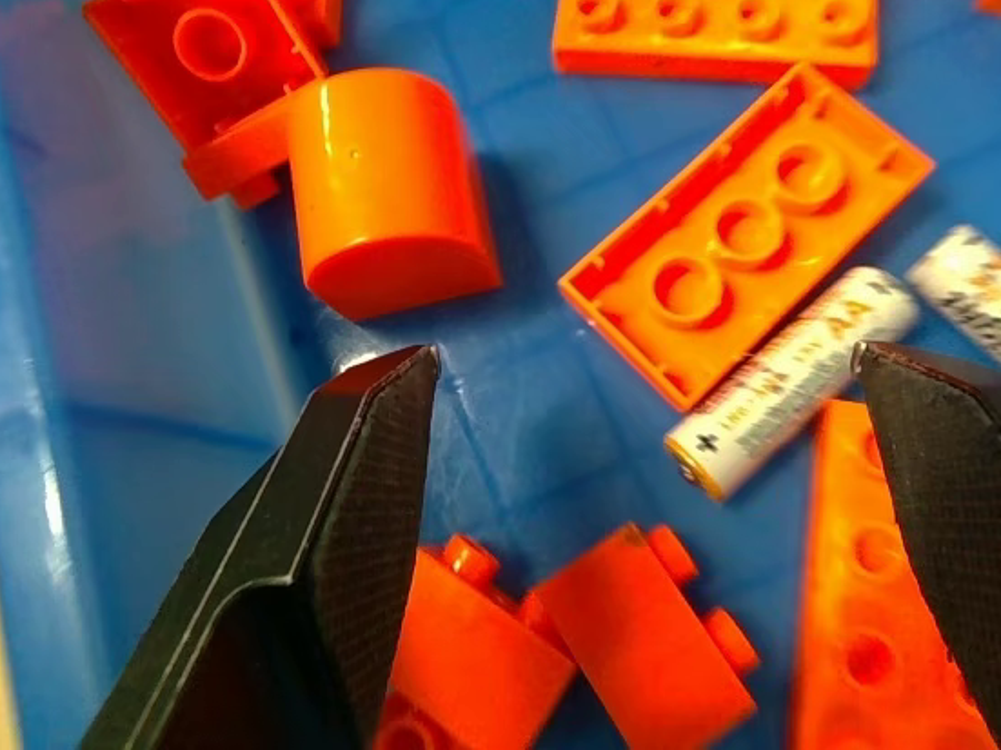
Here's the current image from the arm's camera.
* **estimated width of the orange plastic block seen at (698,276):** 30 millimetres
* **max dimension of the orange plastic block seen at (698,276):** 63 millimetres
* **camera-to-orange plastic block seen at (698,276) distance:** 128 millimetres
